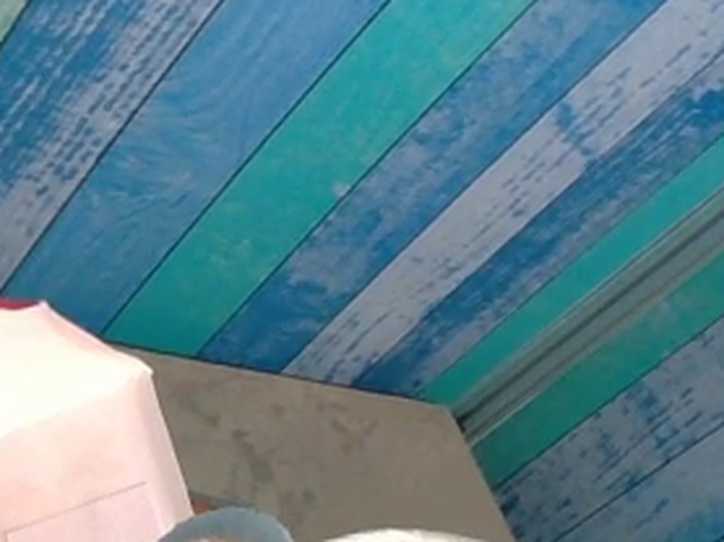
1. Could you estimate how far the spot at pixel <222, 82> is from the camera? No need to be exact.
About 62 cm.
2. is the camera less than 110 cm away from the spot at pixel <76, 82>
Yes.
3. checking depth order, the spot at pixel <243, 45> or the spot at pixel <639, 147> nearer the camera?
The spot at pixel <243, 45>, I think.
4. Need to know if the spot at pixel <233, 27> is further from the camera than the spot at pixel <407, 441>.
No.
